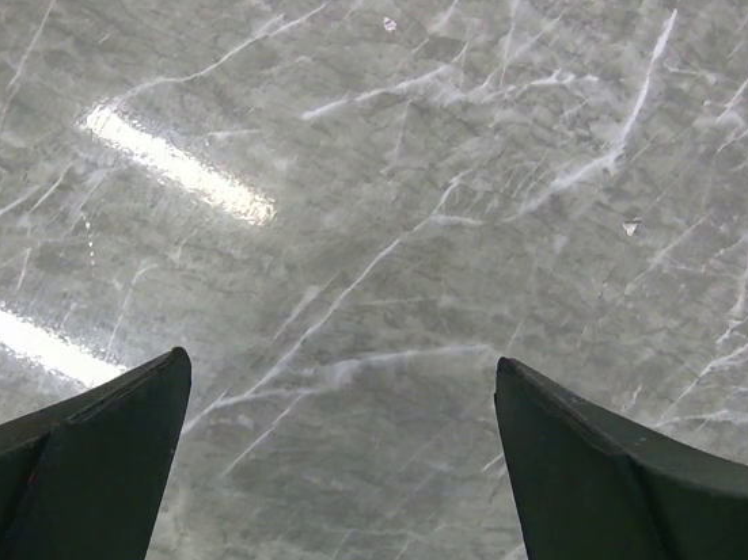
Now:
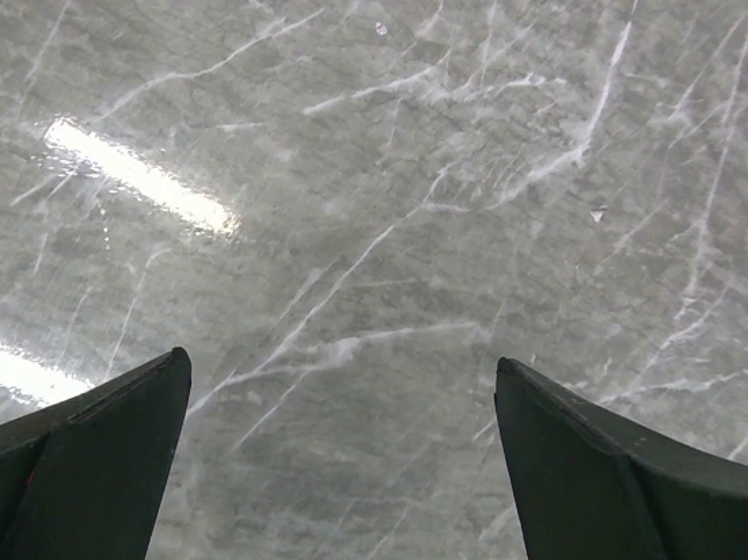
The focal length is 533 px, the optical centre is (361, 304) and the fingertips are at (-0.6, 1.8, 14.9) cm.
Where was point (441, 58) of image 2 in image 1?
[456, 56]
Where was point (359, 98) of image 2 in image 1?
[363, 101]
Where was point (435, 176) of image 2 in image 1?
[446, 186]
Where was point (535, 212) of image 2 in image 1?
[559, 224]
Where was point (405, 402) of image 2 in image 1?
[408, 429]
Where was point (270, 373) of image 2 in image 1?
[263, 396]
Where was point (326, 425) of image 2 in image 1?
[322, 451]
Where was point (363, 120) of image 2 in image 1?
[367, 124]
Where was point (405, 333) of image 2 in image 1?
[410, 356]
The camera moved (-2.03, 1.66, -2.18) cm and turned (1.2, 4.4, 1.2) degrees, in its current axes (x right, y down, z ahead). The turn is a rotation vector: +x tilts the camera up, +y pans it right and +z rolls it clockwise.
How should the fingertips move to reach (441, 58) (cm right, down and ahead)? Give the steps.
In image 1: (456, 56)
Lens distortion: small
Without the rotation = (456, 56) rotated by (-1.2, -4.4, -1.2) degrees = (409, 70)
Disparity in x = 409 - 441 = -32 px
Pixels from centre = 409 - 361 = 48 px
Depth = (focal length × move right - pixels from centre × move ahead) / disparity = (533 × (-2.03) - 48 × (-2.18)) / (-32) = (-1081.99 - (-104.64)) / (-32) = -977.35 / (-32) = 30.5 cm
Right of the camera = (x - centre x) × depth / focal length = (441 - 361) × 30.5 / 533 = 4.6 cm
Down from the camera = (y - centre y) × depth / focal length = (58 - 304) × 30.5 / 533 = -14.1 cm
Offset = (right, down, depth) - fingertips = (4.6, -14.1, 30.5) - (-0.6, 1.8, 14.9) = (5.2, -15.9, 15.6) cm
Between the fingers? no
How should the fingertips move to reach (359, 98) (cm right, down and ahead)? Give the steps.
In image 1: (363, 101)
Lens distortion: small
Without the rotation = (363, 101) rotated by (-1.2, -4.4, -1.2) degrees = (318, 114)
Disparity in x = 318 - 359 = -41 px
Pixels from centre = 318 - 361 = -43 px
Depth = (focal length × move right - pixels from centre × move ahead) / disparity = (533 × (-2.03) - (-43) × (-2.18)) / (-41) = (-1081.99 - 93.74) / (-41) = -1175.73 / (-41) = 28.7 cm
Right of the camera = (x - centre x) × depth / focal length = (359 - 361) × 28.7 / 533 = -0.1 cm
Down from the camera = (y - centre y) × depth / focal length = (98 - 304) × 28.7 / 533 = -11.1 cm
Offset = (right, down, depth) - fingertips = (-0.1, -11.1, 28.7) - (-0.6, 1.8, 14.9) = (0.5, -12.9, 13.8) cm
Between the fingers? no
